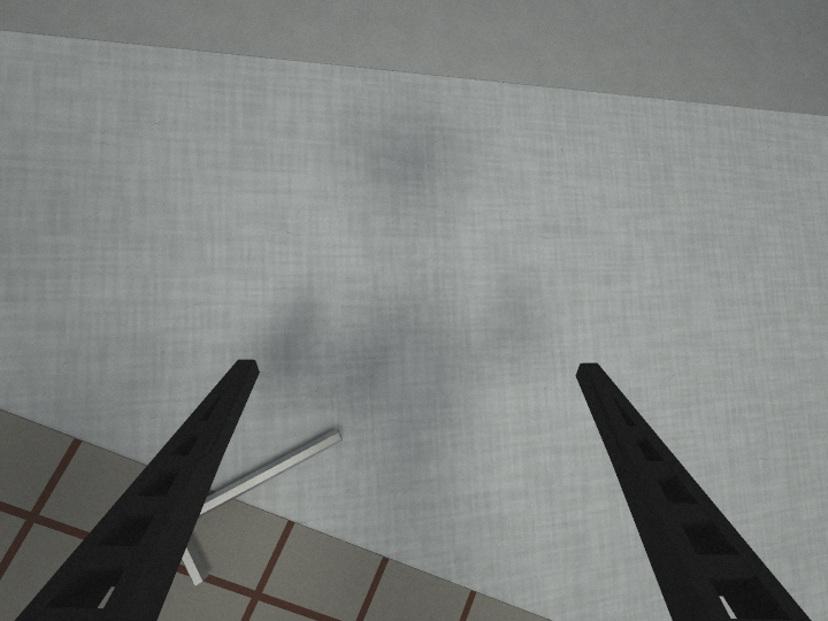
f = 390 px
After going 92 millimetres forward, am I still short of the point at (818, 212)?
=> Yep
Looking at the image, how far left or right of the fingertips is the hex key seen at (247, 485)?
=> 82 millimetres to the left
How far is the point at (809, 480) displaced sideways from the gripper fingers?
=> 270 millimetres to the right
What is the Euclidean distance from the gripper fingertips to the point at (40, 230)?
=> 199 millimetres
